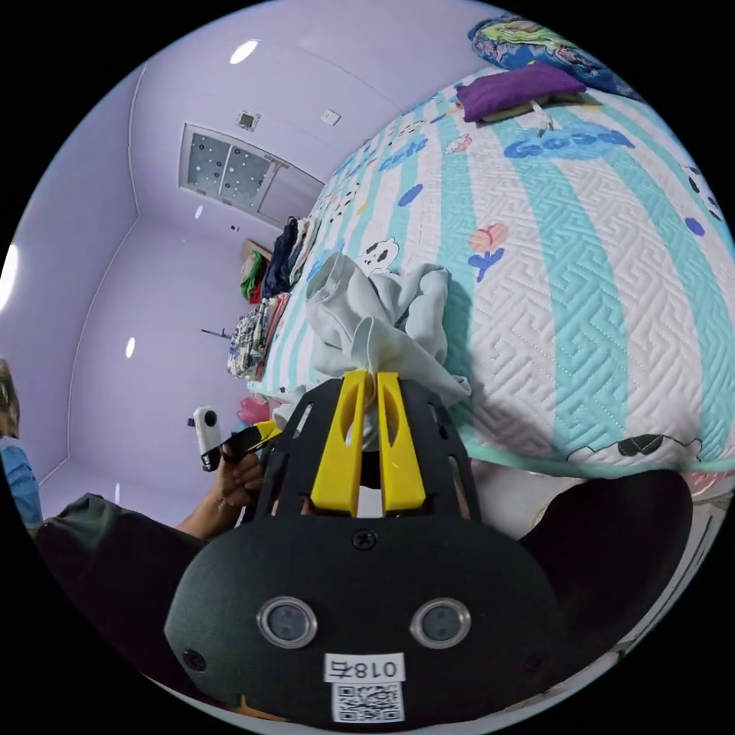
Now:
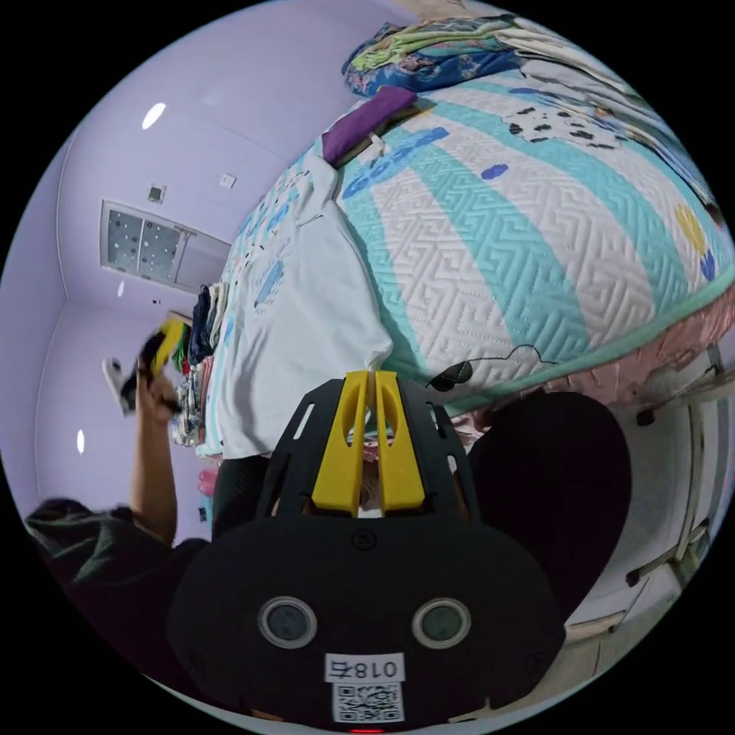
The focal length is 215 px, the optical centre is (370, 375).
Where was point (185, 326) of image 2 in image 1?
[261, 257]
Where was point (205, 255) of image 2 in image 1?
[294, 189]
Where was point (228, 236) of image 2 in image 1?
[322, 174]
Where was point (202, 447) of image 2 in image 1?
[256, 384]
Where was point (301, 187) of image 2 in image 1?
[427, 135]
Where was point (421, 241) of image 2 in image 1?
[645, 264]
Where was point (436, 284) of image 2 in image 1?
[661, 332]
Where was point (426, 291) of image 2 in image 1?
[651, 334]
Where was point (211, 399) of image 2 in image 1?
[280, 340]
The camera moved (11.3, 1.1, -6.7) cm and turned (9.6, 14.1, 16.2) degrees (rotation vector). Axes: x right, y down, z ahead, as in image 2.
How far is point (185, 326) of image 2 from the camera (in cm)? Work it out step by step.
Same point in image 1: (261, 257)
Lens distortion: too large to triangulate
Depth ~ 210.0 cm
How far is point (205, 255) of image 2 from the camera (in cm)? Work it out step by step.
Same point in image 1: (294, 189)
Lens distortion: too large to triangulate
Depth ~ 150.9 cm
